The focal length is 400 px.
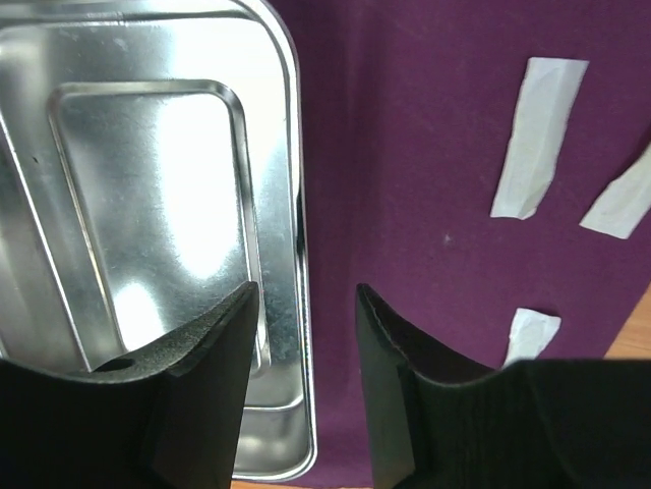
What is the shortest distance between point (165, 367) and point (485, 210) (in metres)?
0.165

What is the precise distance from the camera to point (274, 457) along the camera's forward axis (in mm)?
239

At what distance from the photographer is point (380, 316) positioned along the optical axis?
10.9cm

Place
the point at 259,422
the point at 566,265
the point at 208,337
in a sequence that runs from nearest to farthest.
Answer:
the point at 208,337
the point at 566,265
the point at 259,422

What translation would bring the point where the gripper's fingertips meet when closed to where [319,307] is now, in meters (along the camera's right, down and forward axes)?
(0.005, 0.017, 0.072)

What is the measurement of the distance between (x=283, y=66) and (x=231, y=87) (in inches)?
2.05

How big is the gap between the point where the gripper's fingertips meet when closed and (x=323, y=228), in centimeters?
5.9

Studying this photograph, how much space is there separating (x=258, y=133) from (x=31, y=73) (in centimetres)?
10.7

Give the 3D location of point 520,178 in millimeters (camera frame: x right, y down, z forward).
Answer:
(91, -29, 181)

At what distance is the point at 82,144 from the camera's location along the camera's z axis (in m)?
0.191

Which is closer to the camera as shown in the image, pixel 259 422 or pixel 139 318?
pixel 139 318

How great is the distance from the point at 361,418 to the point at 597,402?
24.1 cm

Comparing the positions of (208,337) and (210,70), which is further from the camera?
(210,70)

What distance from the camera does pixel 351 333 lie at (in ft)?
0.747

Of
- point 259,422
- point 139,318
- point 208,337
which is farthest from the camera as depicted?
point 259,422

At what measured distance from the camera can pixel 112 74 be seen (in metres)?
0.176

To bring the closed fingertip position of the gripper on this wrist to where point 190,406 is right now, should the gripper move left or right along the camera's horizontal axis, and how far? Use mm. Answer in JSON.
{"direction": "left", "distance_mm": 19}

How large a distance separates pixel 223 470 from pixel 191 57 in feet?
0.520

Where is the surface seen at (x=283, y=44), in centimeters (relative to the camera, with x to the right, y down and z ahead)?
(-1.3, -6.3, 12.6)

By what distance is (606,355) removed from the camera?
22.2cm

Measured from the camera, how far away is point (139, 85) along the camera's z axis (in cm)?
17.7

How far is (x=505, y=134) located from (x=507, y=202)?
3.2cm

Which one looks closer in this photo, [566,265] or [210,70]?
[210,70]

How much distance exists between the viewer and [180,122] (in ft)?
0.601

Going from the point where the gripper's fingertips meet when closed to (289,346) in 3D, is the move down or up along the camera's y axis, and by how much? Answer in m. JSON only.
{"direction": "down", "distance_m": 0.043}

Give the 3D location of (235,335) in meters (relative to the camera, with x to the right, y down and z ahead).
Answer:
(-0.025, 0.027, 0.112)

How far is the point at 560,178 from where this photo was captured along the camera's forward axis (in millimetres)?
182
